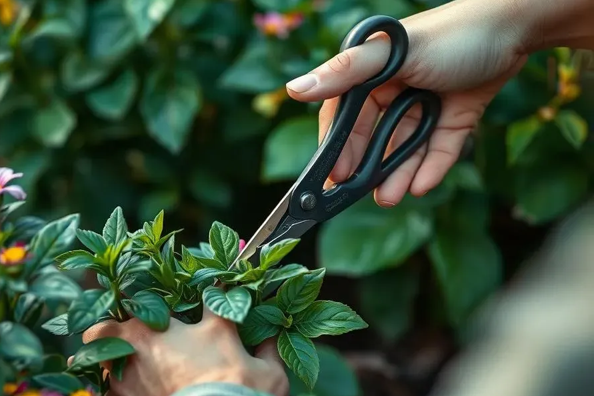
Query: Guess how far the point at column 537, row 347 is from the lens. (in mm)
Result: 577
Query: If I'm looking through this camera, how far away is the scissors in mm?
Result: 831
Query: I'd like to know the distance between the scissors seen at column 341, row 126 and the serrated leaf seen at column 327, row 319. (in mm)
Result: 139
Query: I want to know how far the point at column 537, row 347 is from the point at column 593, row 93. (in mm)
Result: 704
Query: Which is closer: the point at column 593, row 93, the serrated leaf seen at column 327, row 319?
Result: serrated leaf seen at column 327, row 319
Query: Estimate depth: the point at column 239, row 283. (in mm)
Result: 765
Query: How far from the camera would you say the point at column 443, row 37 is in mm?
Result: 876
